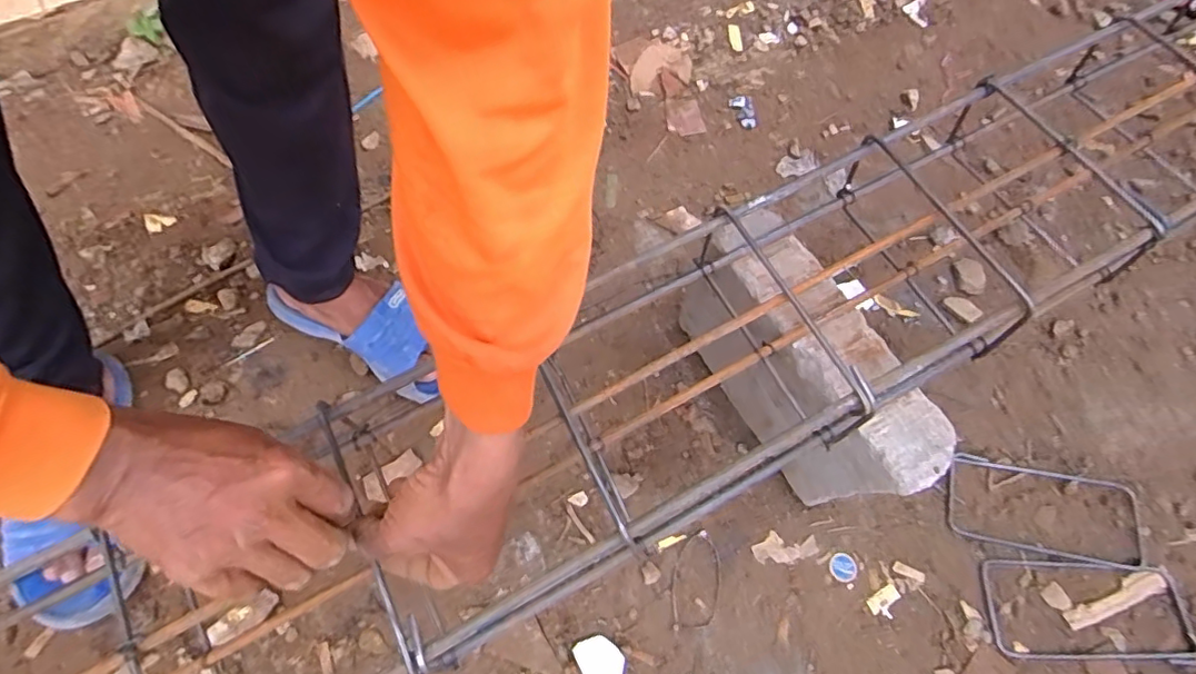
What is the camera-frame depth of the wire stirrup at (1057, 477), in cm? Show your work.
Opposite edges: (945, 492), (1144, 531)
Real size across the view ≈ 22.0 cm
Apparent size = √((1144 − 945)² + (531 − 492)²) = 203 px
Focal length ≈ 620 px
Depth = focal length × real size / apparent size = 620 × 22.0 / 203 = 67.2 cm
